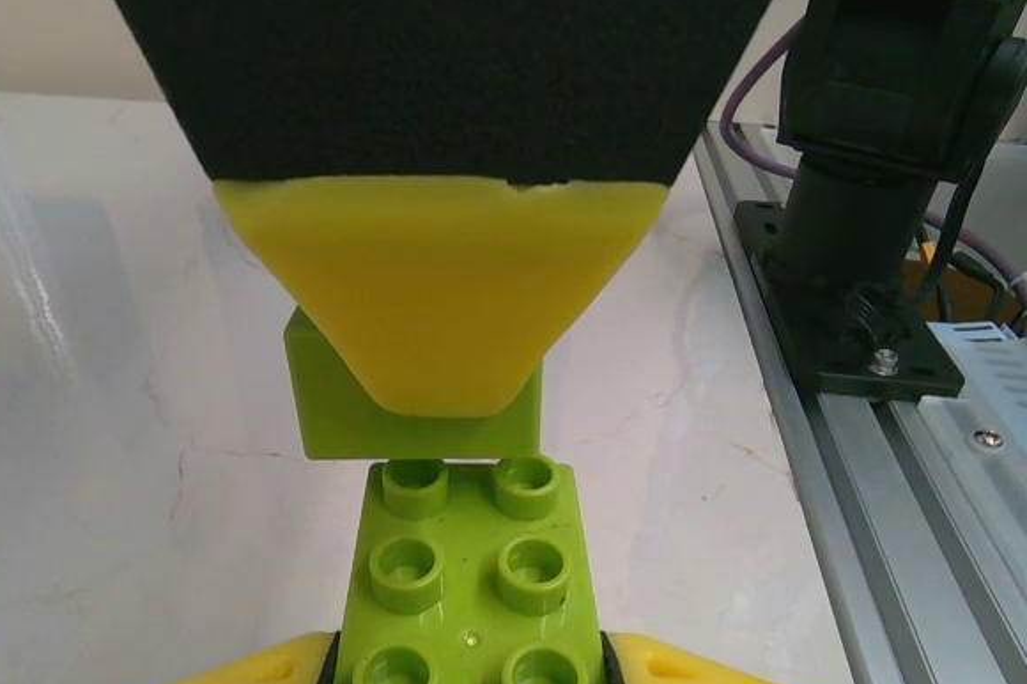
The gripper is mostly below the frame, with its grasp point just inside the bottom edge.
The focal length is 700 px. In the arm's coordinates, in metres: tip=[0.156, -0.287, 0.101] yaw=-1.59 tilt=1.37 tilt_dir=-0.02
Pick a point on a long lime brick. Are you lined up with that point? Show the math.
Long lime brick: at (464, 612)
Going straight down, the gripper lands at: (472, 674)
Error right in the image: about -0.001 m
Error up in the image: about -0.001 m
Image right, in the arm's axes = (cos(yaw), sin(yaw)) = (cos(-1.59), sin(-1.59)) = (-0.019, -1.000)
Image up, in the arm's axes = (-sin(yaw), cos(yaw)) = (1.000, -0.019)
Move = error right * image right + error up * image up = -0.001 * (-0.019, -1.000) + (-0.001) * (1.000, -0.019) = (-0.001, 0.001) m
Goal = tip + move = (0.156, -0.287) + (-0.001, 0.001) = (0.155, -0.286) m
Distance to move = sqrt((-0.001)^2 + 0.001^2) = 0.001 m
Lined up (within 0.02 m)? 0.001 < 0.02, so yes
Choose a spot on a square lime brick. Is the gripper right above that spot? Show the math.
Square lime brick: at (411, 440)
Going straight down, the gripper lands at: (472, 674)
Error right in the image: about -0.008 m
Error up in the image: about 0.020 m
Image right, in the arm's axes = (cos(yaw), sin(yaw)) = (cos(-1.59), sin(-1.59)) = (-0.019, -1.000)
Image up, in the arm's axes = (-sin(yaw), cos(yaw)) = (1.000, -0.019)
Move = error right * image right + error up * image up = -0.008 * (-0.019, -1.000) + 0.020 * (1.000, -0.019) = (0.020, 0.008) m
Goal = tip + move = (0.156, -0.287) + (0.020, 0.008) = (0.176, -0.279) m
Distance to move = sqrt(0.020^2 + 0.008^2) = 0.022 m
Lined up (within 0.02 m)? 0.022 >= 0.02, so no
